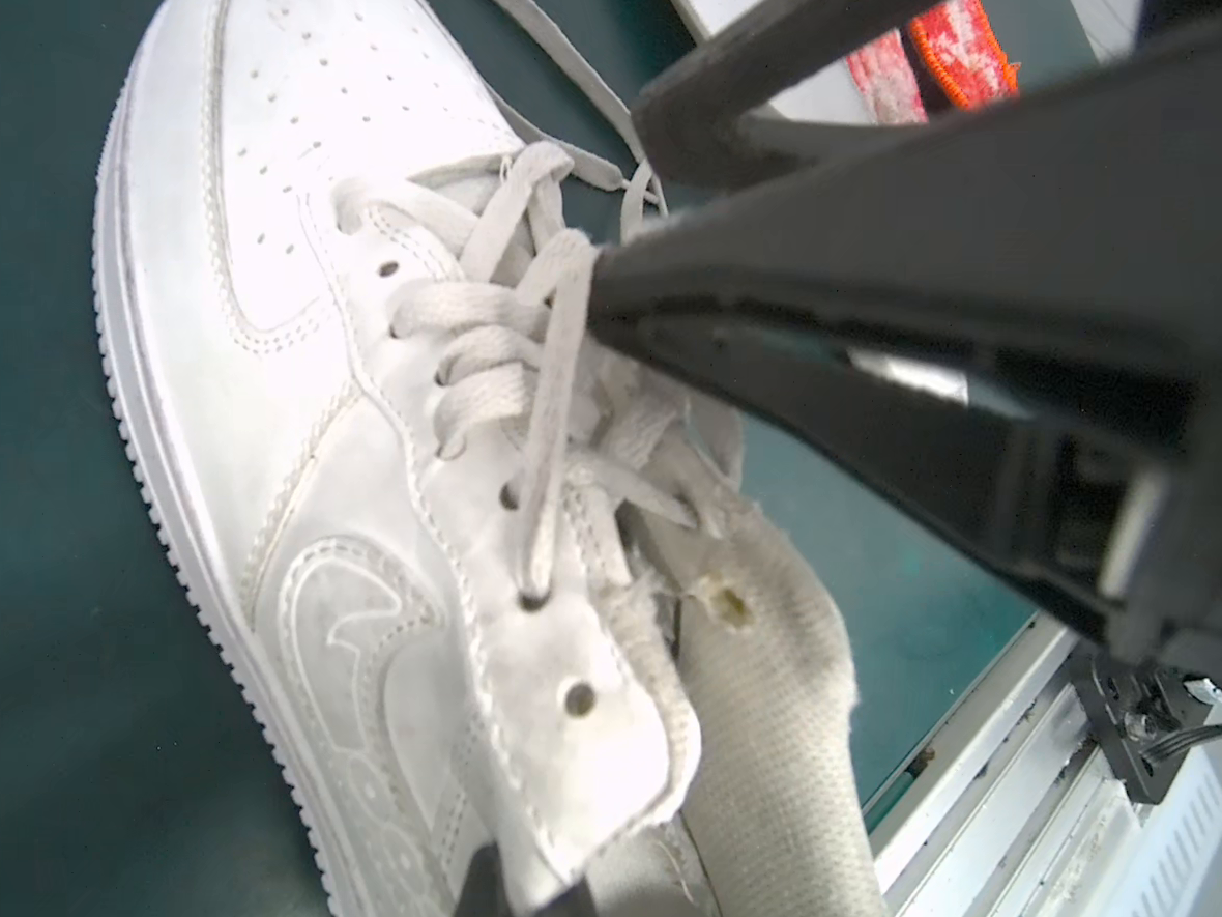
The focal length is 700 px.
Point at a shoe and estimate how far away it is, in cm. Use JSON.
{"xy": [452, 517], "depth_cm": 10.0}
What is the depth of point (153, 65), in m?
0.13
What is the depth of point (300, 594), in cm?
11.2
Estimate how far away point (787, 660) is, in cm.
9.8
